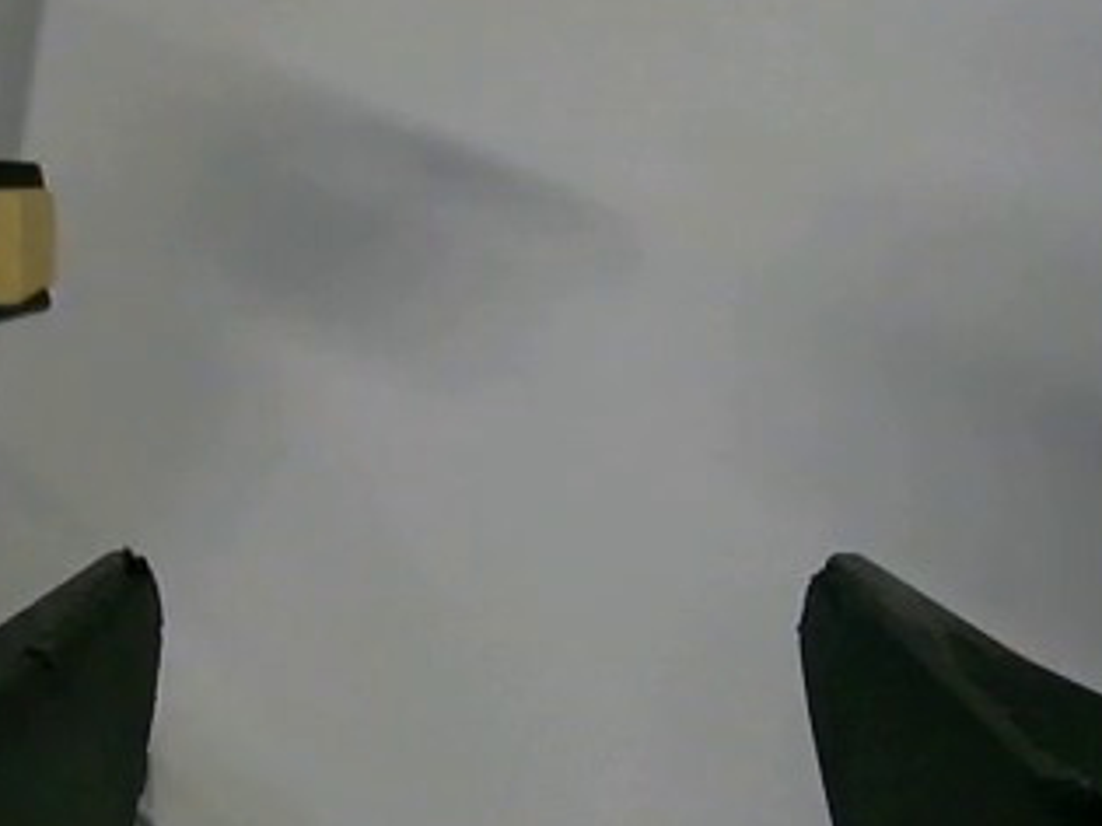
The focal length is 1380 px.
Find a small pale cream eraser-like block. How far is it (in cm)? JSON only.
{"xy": [5, 229], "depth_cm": 27.9}
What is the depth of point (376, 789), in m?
0.56
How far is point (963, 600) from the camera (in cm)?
37.4
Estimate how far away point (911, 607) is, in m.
0.12
